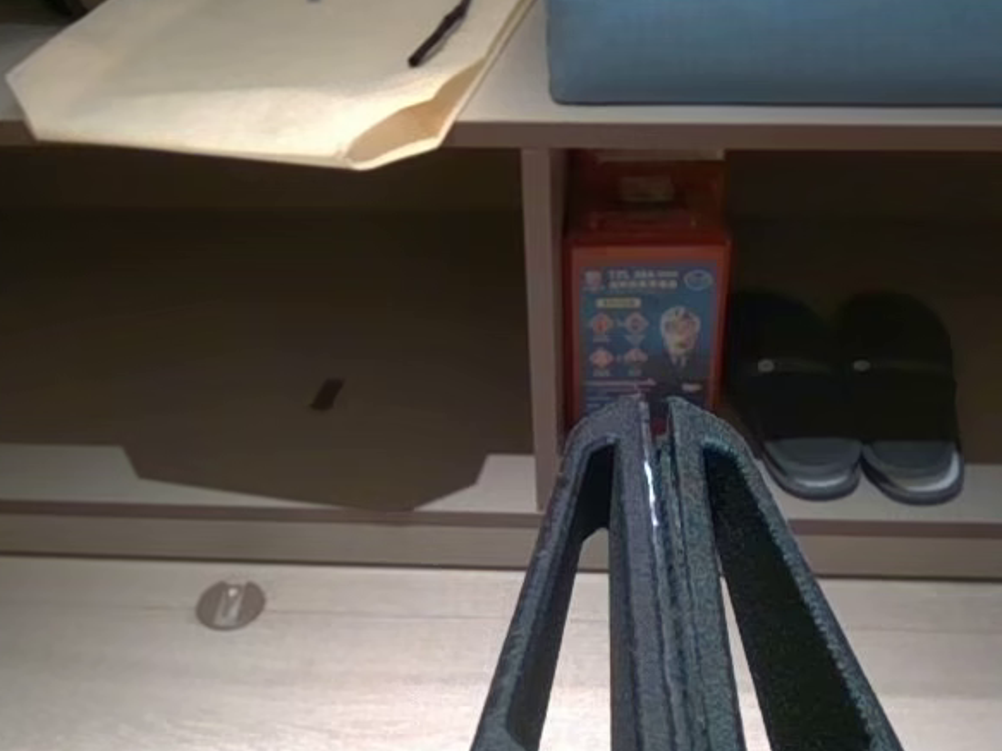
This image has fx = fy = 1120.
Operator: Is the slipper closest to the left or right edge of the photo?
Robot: right
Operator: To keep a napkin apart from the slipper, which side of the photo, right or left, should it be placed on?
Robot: left
